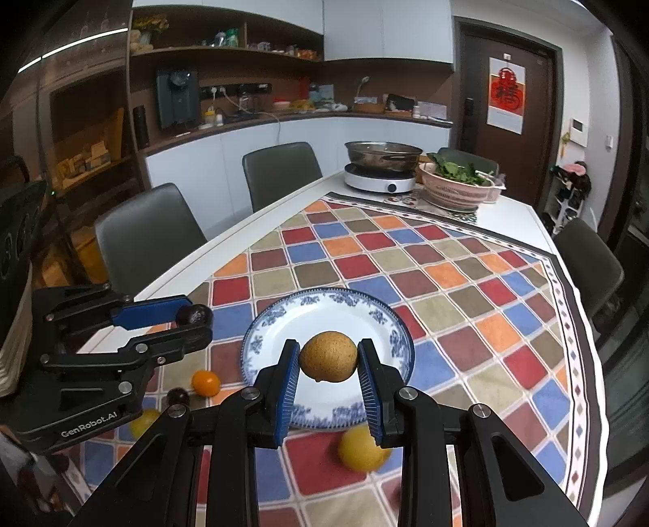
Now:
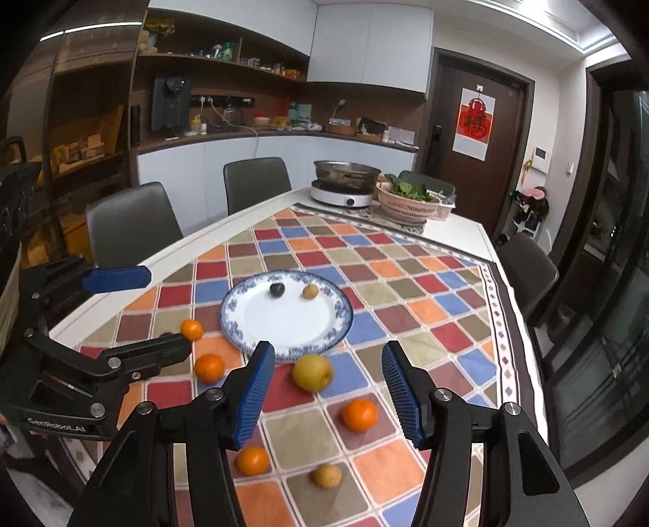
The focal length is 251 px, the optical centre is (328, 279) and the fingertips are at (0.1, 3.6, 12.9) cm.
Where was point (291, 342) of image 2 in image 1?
[335, 398]
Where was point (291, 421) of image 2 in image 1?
[337, 504]
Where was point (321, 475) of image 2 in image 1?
out of view
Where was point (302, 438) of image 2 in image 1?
[349, 524]
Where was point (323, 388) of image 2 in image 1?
[378, 469]
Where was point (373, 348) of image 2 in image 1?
[439, 397]
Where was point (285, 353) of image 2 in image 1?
[328, 418]
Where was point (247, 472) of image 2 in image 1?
out of view
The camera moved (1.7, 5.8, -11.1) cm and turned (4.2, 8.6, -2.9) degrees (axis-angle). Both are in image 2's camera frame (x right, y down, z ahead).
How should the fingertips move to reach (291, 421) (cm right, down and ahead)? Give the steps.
Same point in image 1: (337, 504)
Lens distortion: too large to triangulate
Depth by eye ≈ 25.7 cm
Right of the camera ≈ -4.3 cm
Down from the camera ≈ 16.6 cm
Offset = (right, down, depth) − fingertips = (-4.3, 16.6, 25.7) − (0.1, 3.6, 12.9) = (-4.4, 13.0, 12.8) cm
Would closing now pinch that exact spot? no
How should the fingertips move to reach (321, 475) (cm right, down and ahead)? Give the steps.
Same point in image 1: out of view, so can't triangulate
Depth by eye ≈ 19.0 cm
Right of the camera ≈ -0.7 cm
Down from the camera ≈ 19.2 cm
Offset = (right, down, depth) − fingertips = (-0.7, 19.2, 19.0) − (0.1, 3.6, 12.9) = (-0.8, 15.6, 6.1) cm
Would closing now pinch that exact spot? no
